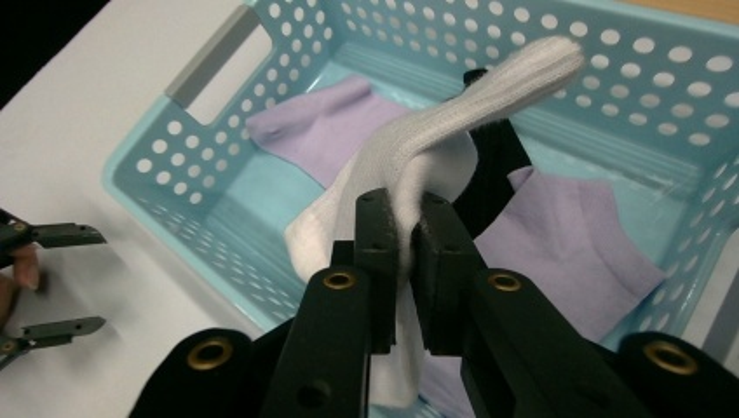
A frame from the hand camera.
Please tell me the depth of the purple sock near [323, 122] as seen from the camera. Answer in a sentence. Relative to the camera, the purple sock near [323, 122] sits at a depth of 28.6cm.
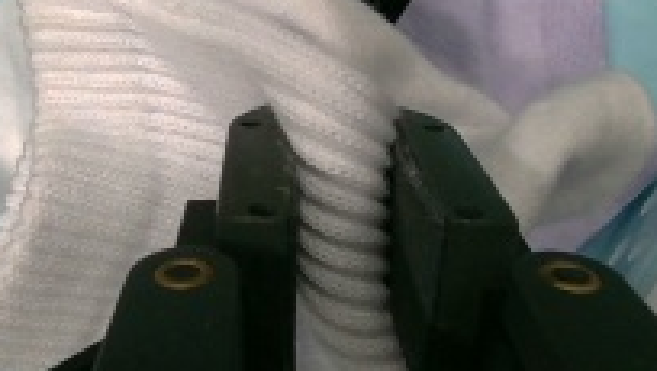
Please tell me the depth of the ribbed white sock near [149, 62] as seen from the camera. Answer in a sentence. Relative to the camera, the ribbed white sock near [149, 62] sits at a depth of 12.3cm.
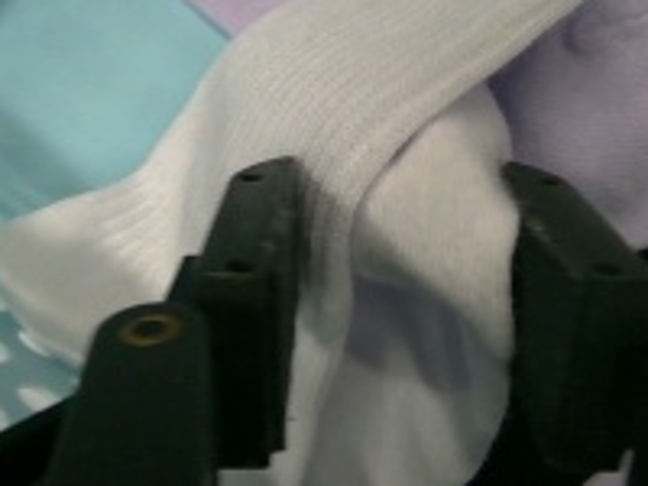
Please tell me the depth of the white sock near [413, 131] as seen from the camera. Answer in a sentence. Relative to the camera, the white sock near [413, 131] sits at a depth of 8.4cm.
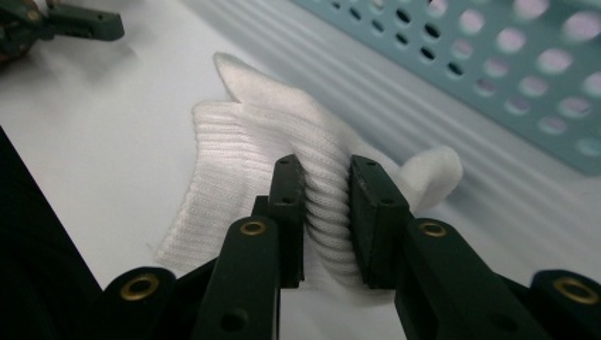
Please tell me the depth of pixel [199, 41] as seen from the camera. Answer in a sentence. Relative to the camera, pixel [199, 41] sits at a depth of 21.8cm.
